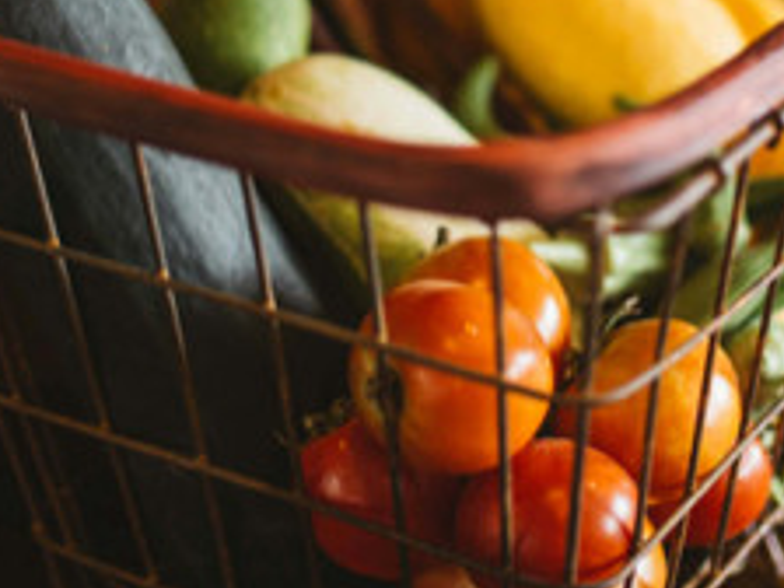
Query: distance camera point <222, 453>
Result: 75.0 cm
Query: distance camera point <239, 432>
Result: 74.9 cm
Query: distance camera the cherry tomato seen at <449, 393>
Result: 68.8 cm
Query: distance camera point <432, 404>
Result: 69.0 cm
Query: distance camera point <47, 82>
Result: 66.5 cm
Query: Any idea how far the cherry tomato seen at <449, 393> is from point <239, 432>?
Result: 8.6 cm
